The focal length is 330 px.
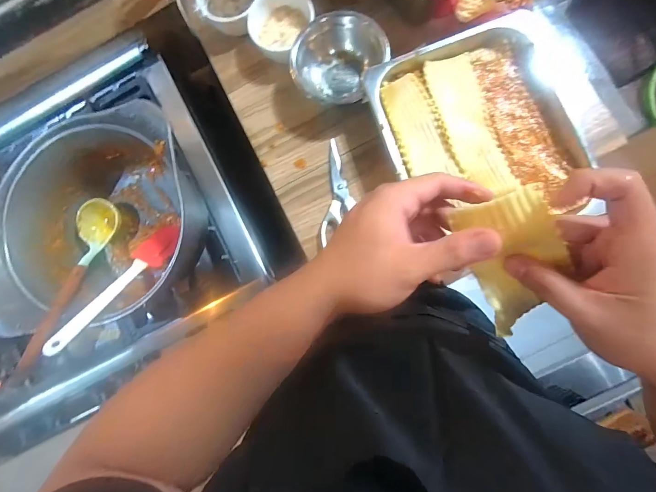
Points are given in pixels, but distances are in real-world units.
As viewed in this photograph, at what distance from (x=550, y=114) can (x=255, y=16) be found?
0.497m

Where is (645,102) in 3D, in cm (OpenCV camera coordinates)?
(71.4, -32.3, 70.3)

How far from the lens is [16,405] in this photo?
0.651 metres

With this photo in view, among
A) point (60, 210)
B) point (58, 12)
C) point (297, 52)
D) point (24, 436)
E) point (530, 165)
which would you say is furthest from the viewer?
point (24, 436)

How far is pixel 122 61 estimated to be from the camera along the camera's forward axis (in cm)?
64.5

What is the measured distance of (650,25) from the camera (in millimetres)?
728

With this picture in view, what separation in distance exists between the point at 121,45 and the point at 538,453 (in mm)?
882

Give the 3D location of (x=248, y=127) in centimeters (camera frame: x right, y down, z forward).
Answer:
(-13.9, -21.0, 57.6)

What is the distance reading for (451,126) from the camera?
0.478 metres

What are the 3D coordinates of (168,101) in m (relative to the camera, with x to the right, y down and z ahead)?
(-0.321, -0.295, 0.662)

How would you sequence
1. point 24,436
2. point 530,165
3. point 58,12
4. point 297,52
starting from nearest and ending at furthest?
point 530,165
point 297,52
point 58,12
point 24,436

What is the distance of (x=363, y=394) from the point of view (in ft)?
0.800

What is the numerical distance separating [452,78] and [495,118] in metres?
0.091

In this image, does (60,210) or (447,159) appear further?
(60,210)

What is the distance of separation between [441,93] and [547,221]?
0.334 meters

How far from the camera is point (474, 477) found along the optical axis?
18.3 cm

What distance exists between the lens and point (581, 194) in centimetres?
21.1

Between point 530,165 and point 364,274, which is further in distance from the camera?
point 530,165

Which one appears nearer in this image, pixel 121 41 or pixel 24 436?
pixel 121 41

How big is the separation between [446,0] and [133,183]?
25.25 inches

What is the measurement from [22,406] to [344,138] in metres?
0.803

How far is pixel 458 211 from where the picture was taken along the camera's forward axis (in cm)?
25.8

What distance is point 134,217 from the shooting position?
1.970 ft
